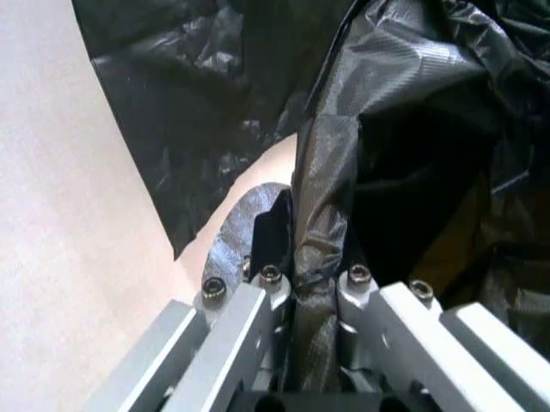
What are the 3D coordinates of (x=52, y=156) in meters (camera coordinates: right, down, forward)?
(-0.187, -0.033, 0.235)

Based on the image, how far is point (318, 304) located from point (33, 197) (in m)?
0.262

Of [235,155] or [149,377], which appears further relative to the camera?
[235,155]

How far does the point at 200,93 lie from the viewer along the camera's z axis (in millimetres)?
249

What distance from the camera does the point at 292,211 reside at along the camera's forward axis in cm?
11.3

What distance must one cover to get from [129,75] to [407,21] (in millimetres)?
166

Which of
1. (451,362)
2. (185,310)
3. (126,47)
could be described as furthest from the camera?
(126,47)

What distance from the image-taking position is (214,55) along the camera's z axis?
26.0cm

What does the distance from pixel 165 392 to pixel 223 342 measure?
0.054ft

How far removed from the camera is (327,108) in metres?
0.113

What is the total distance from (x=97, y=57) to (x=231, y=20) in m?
0.147

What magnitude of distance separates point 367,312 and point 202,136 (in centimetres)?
20.9

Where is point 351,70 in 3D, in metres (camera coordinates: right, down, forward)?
(0.032, -0.043, 0.116)

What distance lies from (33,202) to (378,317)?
28.3 centimetres

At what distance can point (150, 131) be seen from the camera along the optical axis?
20.2cm

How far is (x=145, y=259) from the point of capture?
0.303 meters

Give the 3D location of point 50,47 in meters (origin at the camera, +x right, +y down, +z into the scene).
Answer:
(-0.175, -0.095, 0.218)

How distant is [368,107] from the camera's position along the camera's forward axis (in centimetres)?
11.3

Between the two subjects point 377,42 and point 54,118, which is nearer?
point 377,42

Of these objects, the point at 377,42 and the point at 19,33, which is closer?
the point at 377,42

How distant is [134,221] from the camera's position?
0.286 m

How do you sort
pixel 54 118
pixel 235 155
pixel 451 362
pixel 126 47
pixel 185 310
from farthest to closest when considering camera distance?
1. pixel 235 155
2. pixel 54 118
3. pixel 126 47
4. pixel 185 310
5. pixel 451 362

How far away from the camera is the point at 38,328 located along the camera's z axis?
0.262 metres
